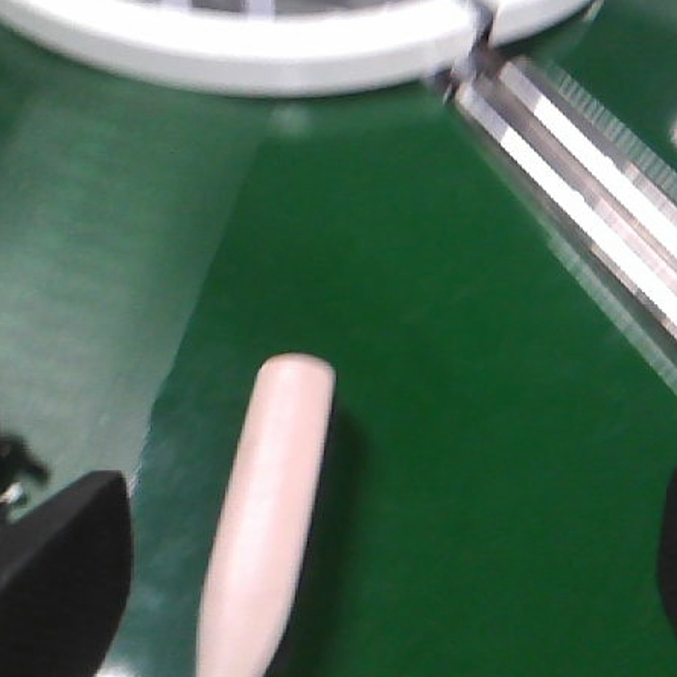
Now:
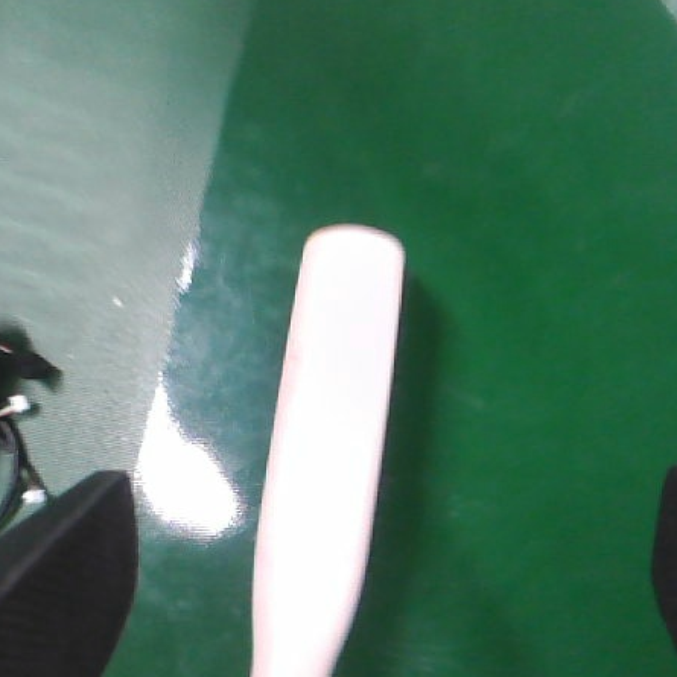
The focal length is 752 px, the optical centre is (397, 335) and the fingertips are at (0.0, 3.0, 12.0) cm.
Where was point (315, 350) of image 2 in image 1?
[262, 440]
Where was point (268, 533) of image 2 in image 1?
[216, 574]
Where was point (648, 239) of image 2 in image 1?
[522, 388]
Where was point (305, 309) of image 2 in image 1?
[258, 411]
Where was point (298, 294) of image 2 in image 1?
[252, 405]
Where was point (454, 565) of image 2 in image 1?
[364, 638]
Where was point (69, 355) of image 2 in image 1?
[57, 460]
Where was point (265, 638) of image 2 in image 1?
[207, 655]
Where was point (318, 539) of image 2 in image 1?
[256, 578]
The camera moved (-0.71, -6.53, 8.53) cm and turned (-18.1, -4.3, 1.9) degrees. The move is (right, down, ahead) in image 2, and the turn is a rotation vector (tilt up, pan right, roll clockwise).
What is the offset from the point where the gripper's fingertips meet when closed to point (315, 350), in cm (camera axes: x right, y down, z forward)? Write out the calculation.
Match in image 1: (262, 440)
Lens distortion: small
Corrected for the turn = (262, 440) rotated by (18.1, 4.3, -1.9) degrees = (319, 204)
Parallax in y = 204 − 350 = -146 px
Pixels from centre = 204 − 335 = -131 px
Depth = (focal length × move down − pixels from centre × move ahead) ÷ parallax = (752 × (-6.53) − (-131) × 8.53) ÷ (-146) = (-4910.56 − (-1117.43)) ÷ (-146) = -3793.13 ÷ (-146) = 26.0 cm
Right of the camera = (x − centre x) × depth ÷ focal length = (315 − 397) × 26.0 ÷ 752 = -2.8 cm
Down from the camera = (y − centre y) × depth ÷ focal length = (350 − 335) × 26.0 ÷ 752 = 0.5 cm
From the fingertips = (right, down, depth) − fingertips = (-2.8, 0.5, 26.0) − (0.0, 3.0, 12.0) = (-2.8, -2.5, 14.0) cm
Is that point where the fingertips would close? no
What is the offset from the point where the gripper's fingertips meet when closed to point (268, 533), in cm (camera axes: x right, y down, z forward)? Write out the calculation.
Match in image 1: (216, 574)
Lens distortion: small
Corrected for the turn = (216, 574) rotated by (18.1, 4.3, -1.9) degrees = (286, 332)
Parallax in y = 332 − 533 = -201 px
Pixels from centre = 332 − 335 = -3 px
Depth = (focal length × move down − pixels from centre × move ahead) ÷ parallax = (752 × (-6.53) − (-3) × 8.53) ÷ (-201) = (-4910.56 − (-25.59)) ÷ (-201) = -4884.97 ÷ (-201) = 24.3 cm
Right of the camera = (x − centre x) × depth ÷ focal length = (268 − 397) × 24.3 ÷ 752 = -4.2 cm
Down from the camera = (y − centre y) × depth ÷ focal length = (533 − 335) × 24.3 ÷ 752 = 6.4 cm
From the fingertips = (right, down, depth) − fingertips = (-4.2, 6.4, 24.3) − (0.0, 3.0, 12.0) = (-4.2, 3.4, 12.3) cm
Is that point where the fingertips would close? no
